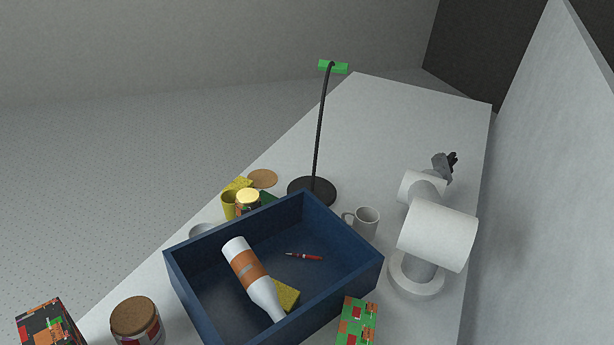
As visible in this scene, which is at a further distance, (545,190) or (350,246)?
(350,246)

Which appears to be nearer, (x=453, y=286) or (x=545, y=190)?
(x=545, y=190)

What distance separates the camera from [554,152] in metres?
0.725

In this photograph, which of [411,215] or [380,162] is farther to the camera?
[380,162]

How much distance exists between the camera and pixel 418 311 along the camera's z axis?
834mm

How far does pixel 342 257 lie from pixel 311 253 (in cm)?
8.6

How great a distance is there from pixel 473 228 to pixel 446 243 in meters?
0.054

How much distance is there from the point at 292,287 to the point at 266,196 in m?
0.310

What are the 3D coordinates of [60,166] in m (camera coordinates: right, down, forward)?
(-1.654, -0.039, 2.366)

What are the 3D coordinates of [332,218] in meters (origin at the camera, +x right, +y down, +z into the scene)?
(0.066, 0.116, 0.900)

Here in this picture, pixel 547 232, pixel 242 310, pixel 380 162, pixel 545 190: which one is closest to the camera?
pixel 547 232

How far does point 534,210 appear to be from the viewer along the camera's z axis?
72.2 centimetres

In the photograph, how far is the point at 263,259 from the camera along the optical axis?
0.922m

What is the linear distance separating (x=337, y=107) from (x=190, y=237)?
96.5 centimetres

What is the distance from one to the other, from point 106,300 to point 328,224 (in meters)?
0.551

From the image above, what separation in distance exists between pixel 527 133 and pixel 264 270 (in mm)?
839

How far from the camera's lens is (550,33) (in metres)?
1.193

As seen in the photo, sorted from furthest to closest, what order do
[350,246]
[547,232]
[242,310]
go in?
[350,246] → [242,310] → [547,232]

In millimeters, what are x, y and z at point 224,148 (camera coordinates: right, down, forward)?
(-625, -184, 2668)

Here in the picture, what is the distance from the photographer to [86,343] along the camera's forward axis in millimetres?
707

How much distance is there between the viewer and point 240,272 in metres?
0.782

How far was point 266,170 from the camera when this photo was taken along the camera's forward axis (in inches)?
48.17

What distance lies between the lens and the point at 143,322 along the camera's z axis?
65.6 cm
